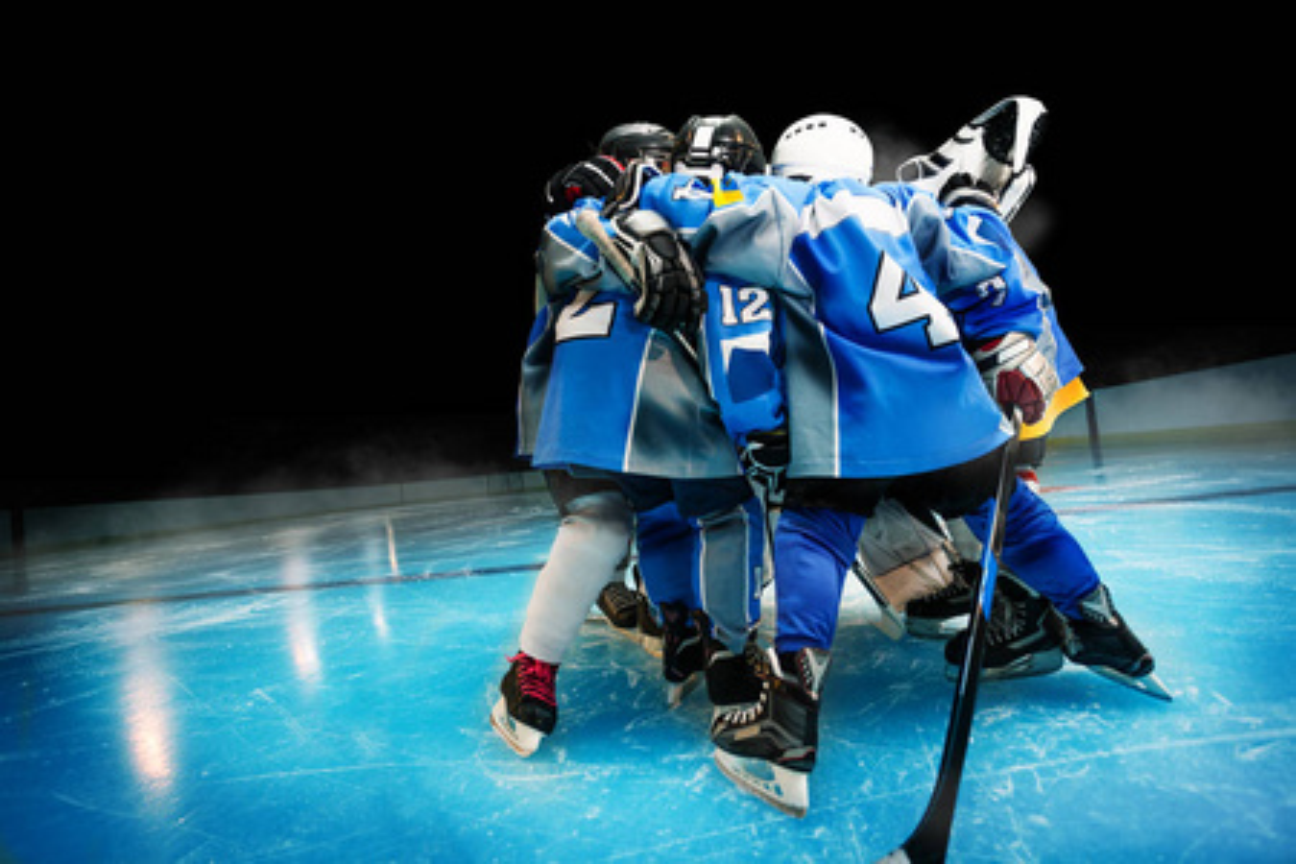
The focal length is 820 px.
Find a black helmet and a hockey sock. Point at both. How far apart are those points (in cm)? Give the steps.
Black helmet: at (718, 145), depth ≈ 192.0 cm
Hockey sock: at (574, 574), depth ≈ 178.0 cm
Gap in the image plane ≈ 103.1 cm
Depth gap = 192.0 - 178.0 = 14.0 cm
Distance = sqrt(gap in the image plane^2 + depth gap^2) = sqrt(103.1^2 + 14.0^2) = 104.0 cm
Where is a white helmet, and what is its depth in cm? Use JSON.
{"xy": [825, 151], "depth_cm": 188.5}
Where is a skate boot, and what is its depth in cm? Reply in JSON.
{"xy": [776, 730], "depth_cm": 142.8}
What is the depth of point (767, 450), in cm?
160.8
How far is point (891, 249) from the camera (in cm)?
161.1
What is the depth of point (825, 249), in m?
1.60
